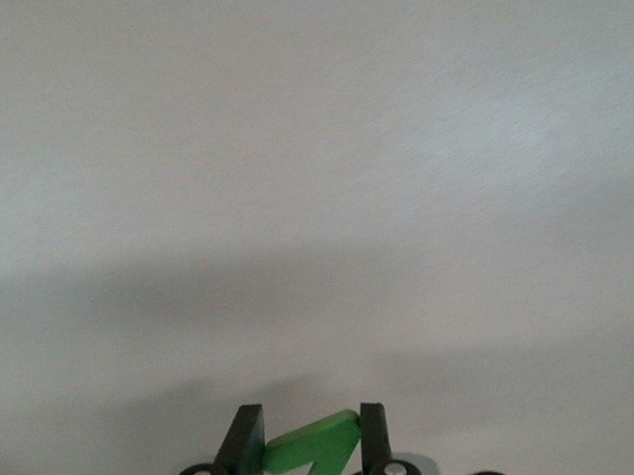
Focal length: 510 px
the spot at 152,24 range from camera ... 22.0 cm
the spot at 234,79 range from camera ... 21.9 cm
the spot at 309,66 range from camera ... 21.7 cm
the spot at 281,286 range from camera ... 22.2 cm
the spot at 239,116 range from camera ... 21.9 cm
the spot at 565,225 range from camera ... 21.4 cm
